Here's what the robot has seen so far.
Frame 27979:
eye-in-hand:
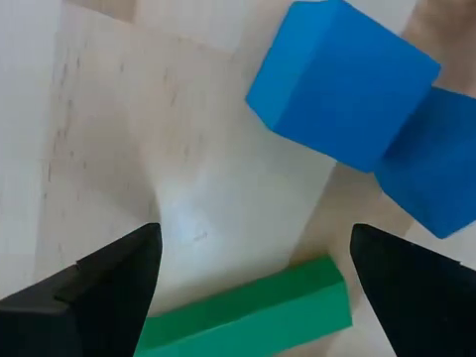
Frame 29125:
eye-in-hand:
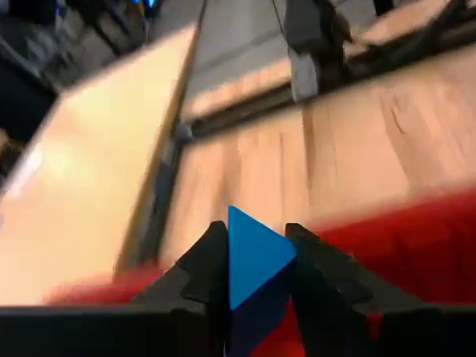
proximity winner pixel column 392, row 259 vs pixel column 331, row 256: pixel column 331, row 256
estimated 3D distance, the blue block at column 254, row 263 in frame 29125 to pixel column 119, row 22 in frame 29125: 474.8 centimetres
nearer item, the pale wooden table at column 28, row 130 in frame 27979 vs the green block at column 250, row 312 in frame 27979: the pale wooden table
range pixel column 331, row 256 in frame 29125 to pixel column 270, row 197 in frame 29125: 45.7 centimetres
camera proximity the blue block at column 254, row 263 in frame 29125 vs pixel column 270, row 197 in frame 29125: the blue block at column 254, row 263 in frame 29125
